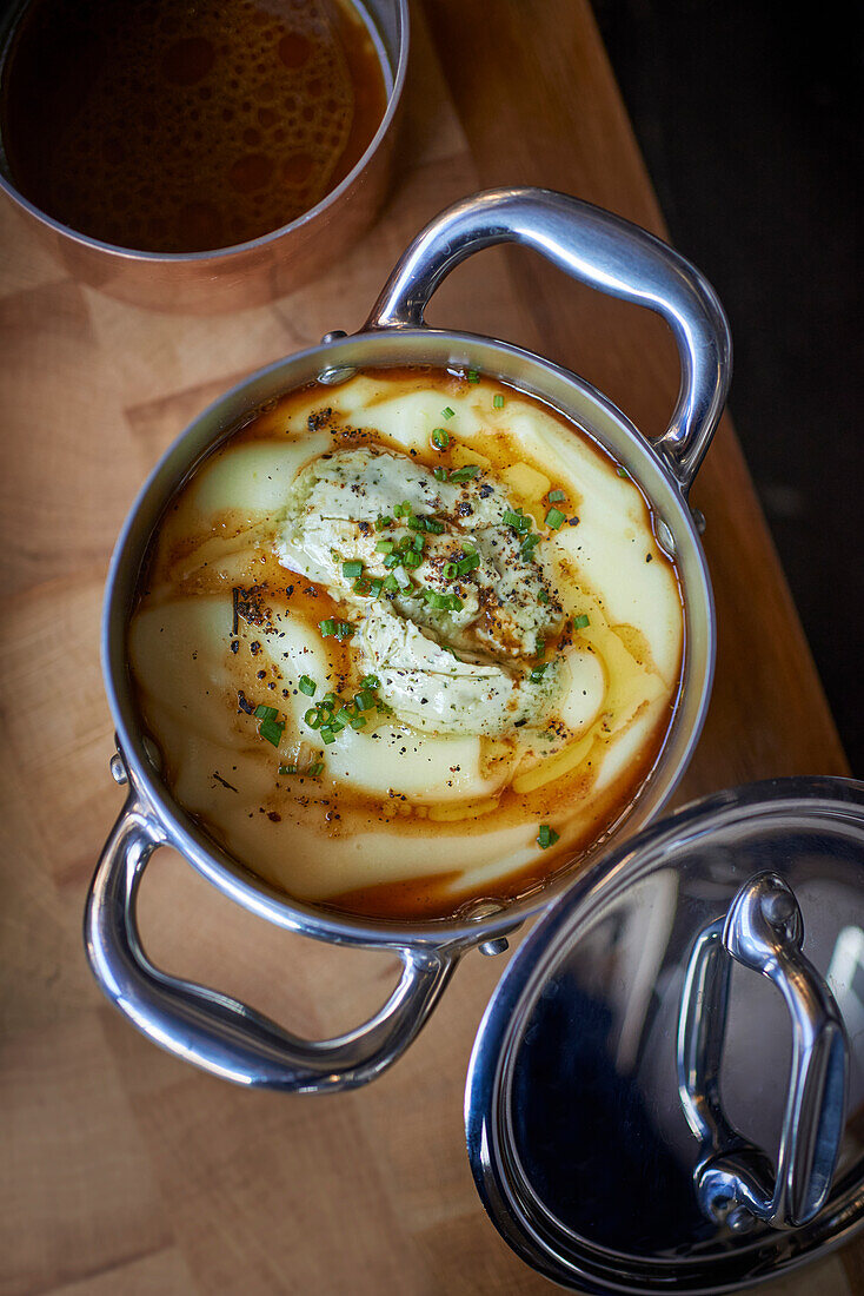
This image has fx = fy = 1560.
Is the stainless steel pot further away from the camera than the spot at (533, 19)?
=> no
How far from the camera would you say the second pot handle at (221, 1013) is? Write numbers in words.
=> thirty-one centimetres
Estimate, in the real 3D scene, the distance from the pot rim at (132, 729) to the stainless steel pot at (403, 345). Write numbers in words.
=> ten centimetres
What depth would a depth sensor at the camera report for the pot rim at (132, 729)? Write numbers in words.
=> thirty-one centimetres
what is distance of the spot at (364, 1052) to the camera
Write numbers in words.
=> thirty-one centimetres
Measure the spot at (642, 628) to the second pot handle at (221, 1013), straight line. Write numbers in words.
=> twelve centimetres
